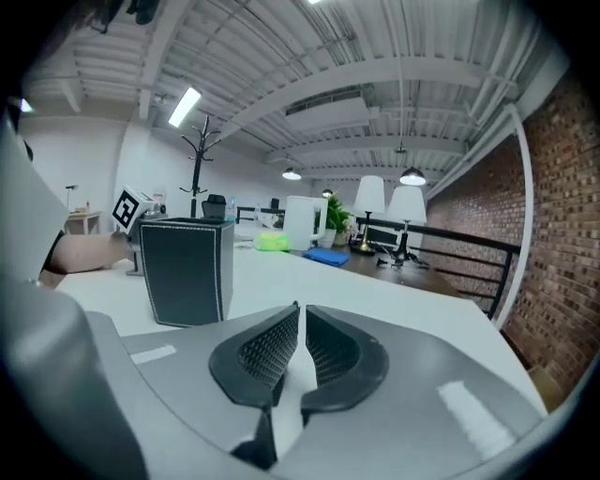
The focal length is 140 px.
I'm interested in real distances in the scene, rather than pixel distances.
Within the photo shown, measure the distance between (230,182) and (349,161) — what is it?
155.10 inches

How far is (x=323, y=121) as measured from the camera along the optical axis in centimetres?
222.1

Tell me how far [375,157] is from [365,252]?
4.607 m

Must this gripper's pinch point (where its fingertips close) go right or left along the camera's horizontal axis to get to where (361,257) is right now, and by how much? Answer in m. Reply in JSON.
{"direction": "right", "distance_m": 0.279}

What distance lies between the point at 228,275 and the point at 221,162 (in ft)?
14.609

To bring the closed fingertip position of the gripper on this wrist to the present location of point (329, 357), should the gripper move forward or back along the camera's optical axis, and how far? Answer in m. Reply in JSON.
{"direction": "back", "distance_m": 0.033}

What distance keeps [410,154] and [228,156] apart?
5.236 metres

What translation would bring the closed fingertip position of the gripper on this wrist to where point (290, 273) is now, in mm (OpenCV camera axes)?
(-21, 37, 241)

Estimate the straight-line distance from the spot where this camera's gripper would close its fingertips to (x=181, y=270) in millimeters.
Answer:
112

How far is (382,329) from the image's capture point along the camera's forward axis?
0.065 meters

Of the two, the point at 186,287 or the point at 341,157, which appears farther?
the point at 341,157

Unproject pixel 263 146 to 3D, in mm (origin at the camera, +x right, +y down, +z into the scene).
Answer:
(-1209, -2945, 4058)

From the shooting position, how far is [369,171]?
14.855ft

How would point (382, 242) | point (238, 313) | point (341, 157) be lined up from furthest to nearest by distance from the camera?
point (341, 157) → point (382, 242) → point (238, 313)

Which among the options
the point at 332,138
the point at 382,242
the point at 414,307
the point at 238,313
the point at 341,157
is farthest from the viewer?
the point at 341,157

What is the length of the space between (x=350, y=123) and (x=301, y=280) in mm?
3061

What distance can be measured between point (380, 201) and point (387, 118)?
9.964ft

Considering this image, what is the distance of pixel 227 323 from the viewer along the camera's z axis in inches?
2.81

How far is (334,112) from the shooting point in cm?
191.6

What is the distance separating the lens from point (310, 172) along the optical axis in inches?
209.98

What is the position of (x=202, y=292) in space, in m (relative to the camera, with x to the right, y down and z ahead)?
(-0.103, 0.057, 0.125)

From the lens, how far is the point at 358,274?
1.307ft

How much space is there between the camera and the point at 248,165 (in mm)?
4045

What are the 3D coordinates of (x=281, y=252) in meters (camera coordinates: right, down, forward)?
(-0.072, 0.056, 0.518)

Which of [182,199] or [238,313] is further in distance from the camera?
[182,199]

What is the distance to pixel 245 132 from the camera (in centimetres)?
323.4

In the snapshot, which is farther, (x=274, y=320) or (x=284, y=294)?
(x=284, y=294)
